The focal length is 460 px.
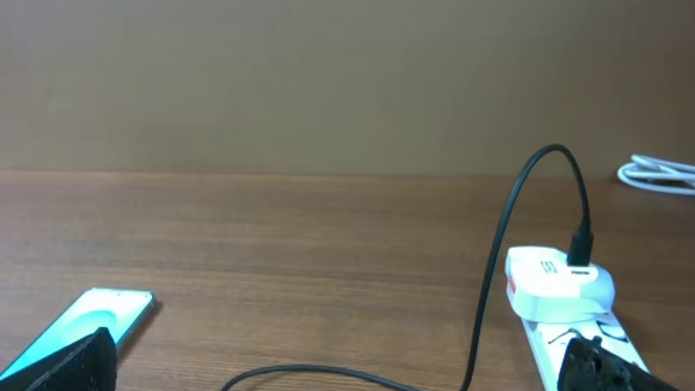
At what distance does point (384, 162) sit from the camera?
0.636m

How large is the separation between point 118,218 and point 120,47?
0.736 feet

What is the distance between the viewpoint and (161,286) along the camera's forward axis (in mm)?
420

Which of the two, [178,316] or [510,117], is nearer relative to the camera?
[178,316]

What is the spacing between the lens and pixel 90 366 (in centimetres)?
8.4

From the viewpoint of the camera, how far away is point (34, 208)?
56.7cm

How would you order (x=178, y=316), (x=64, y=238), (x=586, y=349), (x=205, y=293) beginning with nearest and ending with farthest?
(x=586, y=349) < (x=178, y=316) < (x=205, y=293) < (x=64, y=238)

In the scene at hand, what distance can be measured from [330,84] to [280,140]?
10.4 centimetres

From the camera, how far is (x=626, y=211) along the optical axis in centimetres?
54.6

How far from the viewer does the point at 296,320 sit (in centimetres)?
37.9

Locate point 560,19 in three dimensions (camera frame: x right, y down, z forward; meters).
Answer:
(0.249, -0.206, 0.538)

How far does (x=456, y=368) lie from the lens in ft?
1.087

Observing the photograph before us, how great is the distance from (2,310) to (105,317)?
105 mm

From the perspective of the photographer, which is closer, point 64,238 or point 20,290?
point 20,290

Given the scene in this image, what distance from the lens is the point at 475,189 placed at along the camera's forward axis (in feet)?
1.962

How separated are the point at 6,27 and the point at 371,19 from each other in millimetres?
475

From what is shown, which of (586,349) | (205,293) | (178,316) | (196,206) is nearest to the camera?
(586,349)

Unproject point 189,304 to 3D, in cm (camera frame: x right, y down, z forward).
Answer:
(-13.7, 9.5, 39.7)

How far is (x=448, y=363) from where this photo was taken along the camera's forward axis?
13.26 inches

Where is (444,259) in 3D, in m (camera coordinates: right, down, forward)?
(0.095, 0.063, 0.457)

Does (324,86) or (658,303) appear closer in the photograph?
(658,303)

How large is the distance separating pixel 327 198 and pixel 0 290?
0.347 meters

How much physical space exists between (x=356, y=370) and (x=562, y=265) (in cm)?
16.9
